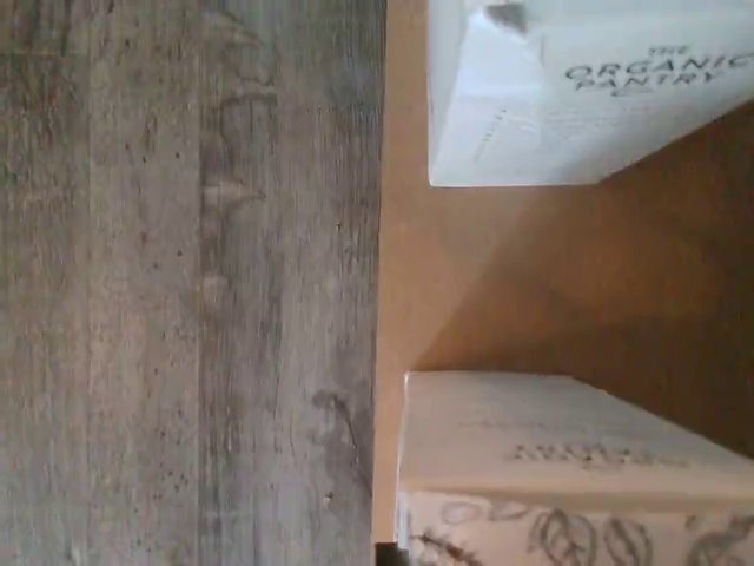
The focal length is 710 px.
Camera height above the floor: 36cm.
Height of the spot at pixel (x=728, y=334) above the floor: 8cm.
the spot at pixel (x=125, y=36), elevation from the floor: 0cm.
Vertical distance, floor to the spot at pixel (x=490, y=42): 25cm.
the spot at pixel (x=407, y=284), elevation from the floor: 7cm.
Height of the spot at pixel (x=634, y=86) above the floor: 23cm.
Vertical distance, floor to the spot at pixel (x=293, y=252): 0cm.
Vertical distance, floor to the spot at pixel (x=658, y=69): 24cm.
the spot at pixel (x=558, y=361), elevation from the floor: 8cm.
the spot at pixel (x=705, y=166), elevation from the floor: 8cm.
